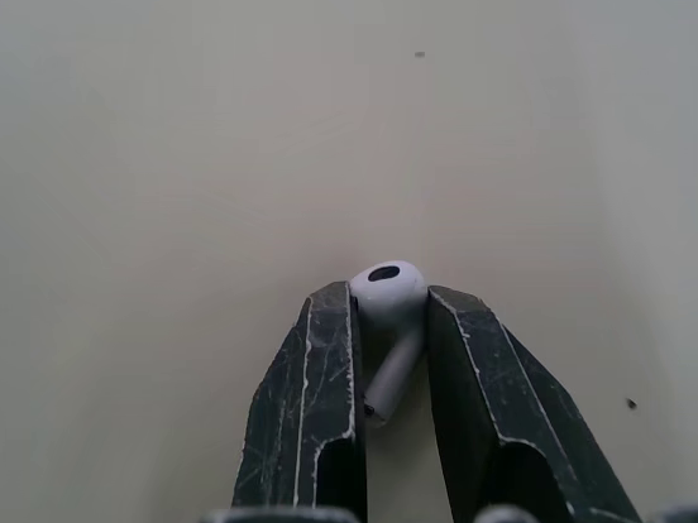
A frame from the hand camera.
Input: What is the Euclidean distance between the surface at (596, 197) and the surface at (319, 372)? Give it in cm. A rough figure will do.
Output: roughly 8 centimetres
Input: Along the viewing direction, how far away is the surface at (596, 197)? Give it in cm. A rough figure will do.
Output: roughly 11 centimetres
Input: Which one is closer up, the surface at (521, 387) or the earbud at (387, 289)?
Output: the surface at (521, 387)
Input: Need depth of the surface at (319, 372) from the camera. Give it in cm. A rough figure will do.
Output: roughly 7 centimetres
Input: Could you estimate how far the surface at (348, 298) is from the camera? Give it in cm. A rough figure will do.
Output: roughly 9 centimetres
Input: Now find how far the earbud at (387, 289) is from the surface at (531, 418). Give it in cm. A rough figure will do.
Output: roughly 4 centimetres
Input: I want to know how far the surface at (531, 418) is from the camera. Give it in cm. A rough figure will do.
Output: roughly 6 centimetres
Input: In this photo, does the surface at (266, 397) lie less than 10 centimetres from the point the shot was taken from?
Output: yes
